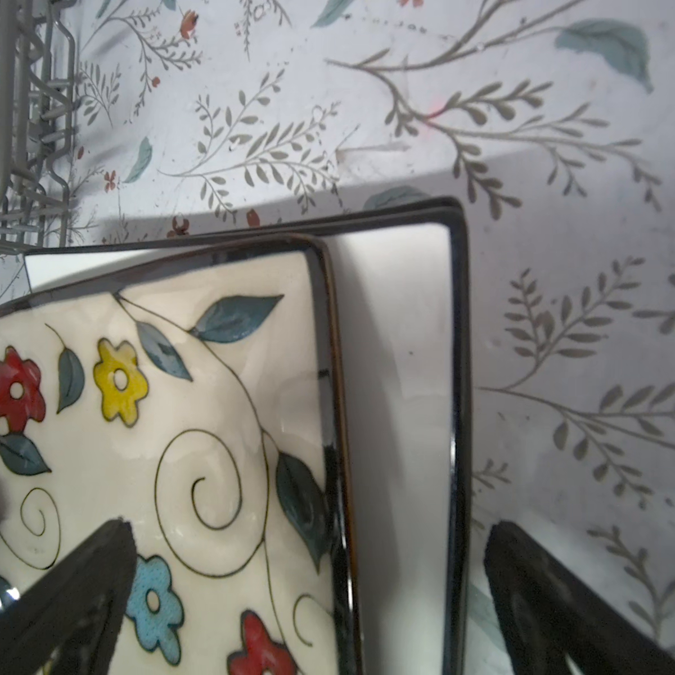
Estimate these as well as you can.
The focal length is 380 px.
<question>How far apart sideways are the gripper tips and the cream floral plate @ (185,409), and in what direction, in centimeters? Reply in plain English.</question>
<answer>With respect to the gripper tips, the lateral displacement of the cream floral plate @ (185,409) is 4.2 centimeters to the left.</answer>
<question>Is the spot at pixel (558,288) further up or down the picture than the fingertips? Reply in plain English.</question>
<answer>In the picture, the spot at pixel (558,288) appears further up.</answer>
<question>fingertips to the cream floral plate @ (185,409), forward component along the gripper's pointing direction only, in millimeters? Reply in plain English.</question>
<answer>The forward distance from the fingertips along the tool axis to the cream floral plate @ (185,409) is 43 millimeters.</answer>
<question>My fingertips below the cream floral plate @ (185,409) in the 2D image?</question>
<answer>Yes.</answer>
